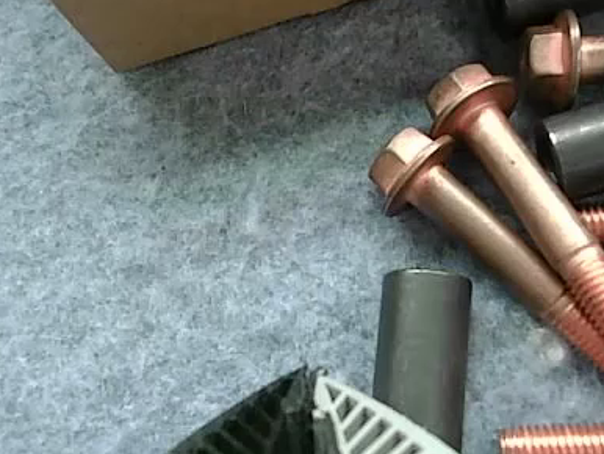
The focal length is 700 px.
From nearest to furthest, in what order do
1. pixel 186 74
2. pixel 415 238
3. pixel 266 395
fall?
pixel 266 395, pixel 415 238, pixel 186 74

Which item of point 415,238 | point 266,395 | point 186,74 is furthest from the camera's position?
point 186,74

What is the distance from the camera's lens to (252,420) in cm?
11.5

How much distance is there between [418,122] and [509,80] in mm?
23

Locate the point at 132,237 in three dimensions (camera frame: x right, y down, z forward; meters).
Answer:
(-0.039, 0.002, 0.164)

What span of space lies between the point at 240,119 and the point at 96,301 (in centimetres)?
5.3

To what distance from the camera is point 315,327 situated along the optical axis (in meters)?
0.149

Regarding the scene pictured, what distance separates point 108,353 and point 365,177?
6.9cm

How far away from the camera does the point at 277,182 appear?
6.34 inches

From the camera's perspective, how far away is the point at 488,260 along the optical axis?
0.140m

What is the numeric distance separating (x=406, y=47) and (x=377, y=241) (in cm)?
4.7

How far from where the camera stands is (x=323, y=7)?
168 millimetres

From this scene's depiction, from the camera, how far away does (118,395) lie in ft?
0.502

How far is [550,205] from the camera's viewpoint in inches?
5.25

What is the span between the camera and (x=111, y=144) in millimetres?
172

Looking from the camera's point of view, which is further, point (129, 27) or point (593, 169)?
point (129, 27)

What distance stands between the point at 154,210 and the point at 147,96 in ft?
0.095

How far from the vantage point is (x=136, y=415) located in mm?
151

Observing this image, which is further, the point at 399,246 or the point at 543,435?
the point at 399,246

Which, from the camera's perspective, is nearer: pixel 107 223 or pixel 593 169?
pixel 593 169

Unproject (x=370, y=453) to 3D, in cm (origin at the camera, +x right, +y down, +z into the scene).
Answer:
(1.0, 3.3, 10.0)

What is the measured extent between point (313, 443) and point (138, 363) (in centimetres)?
5.3

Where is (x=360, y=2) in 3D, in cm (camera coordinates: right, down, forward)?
(1.4, -5.3, 17.1)
